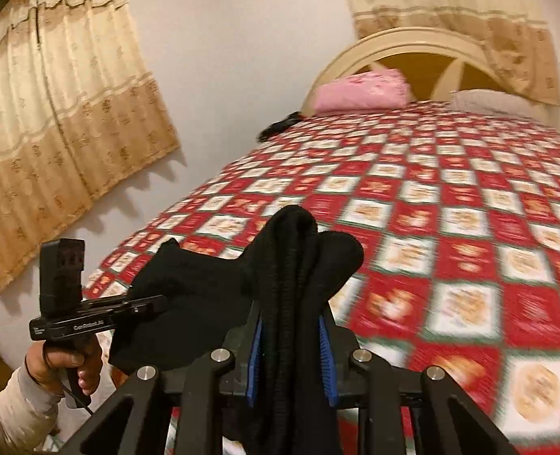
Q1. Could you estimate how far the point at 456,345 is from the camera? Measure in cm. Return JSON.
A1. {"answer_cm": 17.0}

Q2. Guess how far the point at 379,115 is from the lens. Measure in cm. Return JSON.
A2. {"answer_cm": 113.2}

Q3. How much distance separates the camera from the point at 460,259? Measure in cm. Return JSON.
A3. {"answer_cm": 26.8}

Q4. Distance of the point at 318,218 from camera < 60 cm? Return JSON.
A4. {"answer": true}

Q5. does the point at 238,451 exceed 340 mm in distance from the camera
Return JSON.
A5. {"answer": false}

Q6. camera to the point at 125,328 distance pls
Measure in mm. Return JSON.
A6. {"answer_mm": 225}

